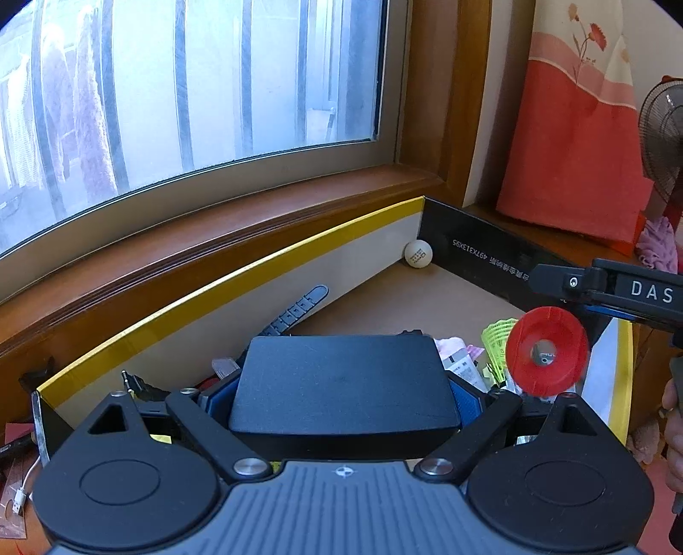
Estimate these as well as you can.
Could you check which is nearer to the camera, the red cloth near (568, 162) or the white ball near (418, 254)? The closer one is the white ball.
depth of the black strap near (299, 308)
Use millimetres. That's 281 millimetres.
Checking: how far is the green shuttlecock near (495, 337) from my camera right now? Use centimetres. Roughly 29.6 centimetres from the viewpoint.
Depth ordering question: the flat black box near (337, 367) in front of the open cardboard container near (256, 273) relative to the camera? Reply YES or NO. YES
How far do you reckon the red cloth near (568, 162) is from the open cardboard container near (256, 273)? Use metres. It's about 0.666 metres.
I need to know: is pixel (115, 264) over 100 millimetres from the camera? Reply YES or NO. YES
